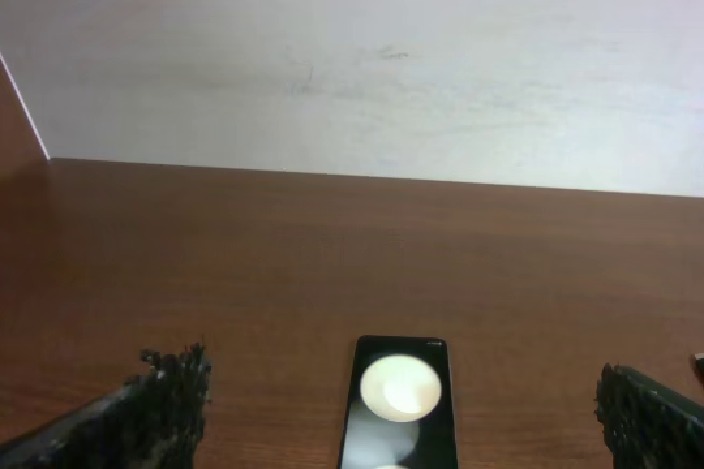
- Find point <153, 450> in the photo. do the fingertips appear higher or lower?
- Higher.
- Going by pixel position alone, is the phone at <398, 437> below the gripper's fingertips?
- Yes.
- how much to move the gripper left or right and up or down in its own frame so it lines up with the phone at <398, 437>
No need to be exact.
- Left 1 cm; down 16 cm.
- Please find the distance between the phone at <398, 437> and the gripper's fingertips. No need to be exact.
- Approximately 20 cm.
